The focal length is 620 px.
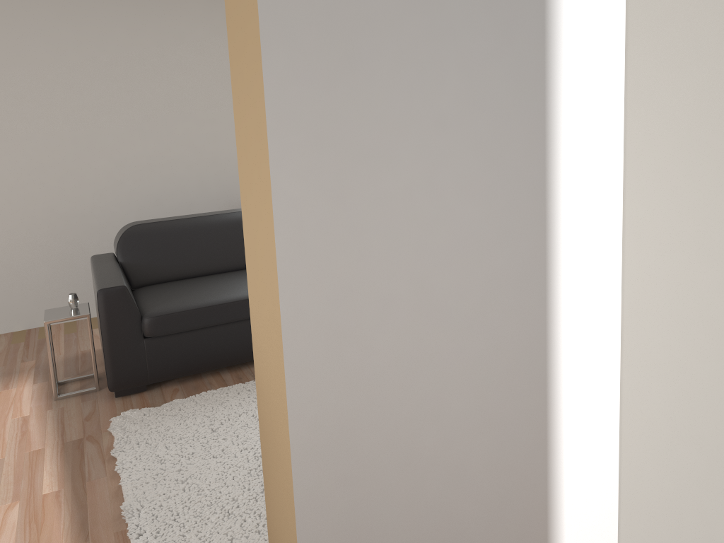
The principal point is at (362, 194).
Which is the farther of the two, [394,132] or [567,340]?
[567,340]

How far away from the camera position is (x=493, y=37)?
1.40 meters

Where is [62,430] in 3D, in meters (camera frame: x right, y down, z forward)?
(-1.53, 1.21, 3.17)

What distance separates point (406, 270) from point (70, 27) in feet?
13.6

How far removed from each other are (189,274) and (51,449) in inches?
53.1

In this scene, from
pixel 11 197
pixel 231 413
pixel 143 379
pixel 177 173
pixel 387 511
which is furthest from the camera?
pixel 177 173

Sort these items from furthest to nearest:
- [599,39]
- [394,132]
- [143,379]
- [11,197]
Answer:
[11,197]
[143,379]
[599,39]
[394,132]

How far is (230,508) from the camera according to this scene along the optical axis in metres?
2.44

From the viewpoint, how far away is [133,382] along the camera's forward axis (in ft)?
11.4

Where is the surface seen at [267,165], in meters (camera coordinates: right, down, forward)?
(-0.19, -0.06, 1.22)

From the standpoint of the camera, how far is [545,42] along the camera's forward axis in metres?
1.47

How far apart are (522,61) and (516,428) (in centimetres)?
91

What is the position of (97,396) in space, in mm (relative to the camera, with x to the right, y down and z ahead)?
(-1502, 1147, 3539)

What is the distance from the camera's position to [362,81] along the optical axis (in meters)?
1.28

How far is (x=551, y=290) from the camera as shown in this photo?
5.14 ft

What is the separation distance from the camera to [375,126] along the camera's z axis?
4.27 ft

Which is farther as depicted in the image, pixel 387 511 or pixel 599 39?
pixel 599 39

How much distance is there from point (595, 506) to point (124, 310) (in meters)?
2.59

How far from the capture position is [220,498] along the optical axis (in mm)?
2513

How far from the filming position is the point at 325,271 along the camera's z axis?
4.24 feet

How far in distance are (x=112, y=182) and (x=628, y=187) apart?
4.79 meters

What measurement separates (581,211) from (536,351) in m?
0.37

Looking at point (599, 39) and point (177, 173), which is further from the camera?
point (177, 173)
